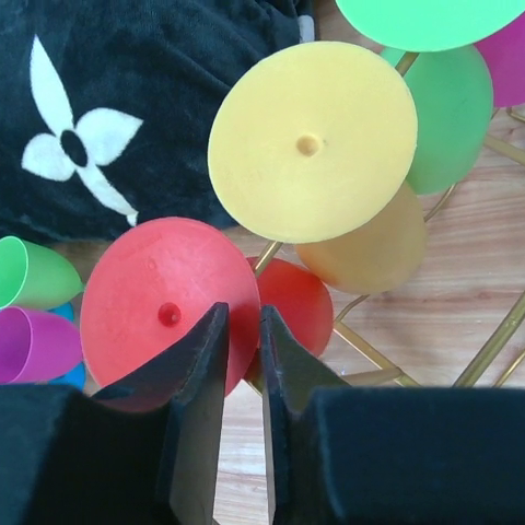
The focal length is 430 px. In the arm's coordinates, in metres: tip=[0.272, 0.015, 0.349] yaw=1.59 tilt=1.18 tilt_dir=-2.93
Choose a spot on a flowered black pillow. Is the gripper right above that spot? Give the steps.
Flowered black pillow: at (65, 112)
Where the gripper would land: (244, 315)
Gap right in the picture: about -0.247 m
Gap up in the picture: about 0.219 m
Picture right, in the arm's axes = (cos(yaw), sin(yaw)) = (cos(1.59), sin(1.59)) = (-0.019, 1.000)
Picture up, in the arm's axes = (-sin(yaw), cos(yaw)) = (-1.000, -0.019)
Move = gap right * picture right + gap up * picture up = -0.247 * (-0.019, 1.000) + 0.219 * (-1.000, -0.019) = (-0.214, -0.251) m
Target = tip + move = (0.272, 0.015) + (-0.214, -0.251) = (0.058, -0.236) m
Distance to move = sqrt((-0.214)^2 + (-0.251)^2) = 0.330 m
Lined up (within 0.02 m)? 0.330 >= 0.02, so no
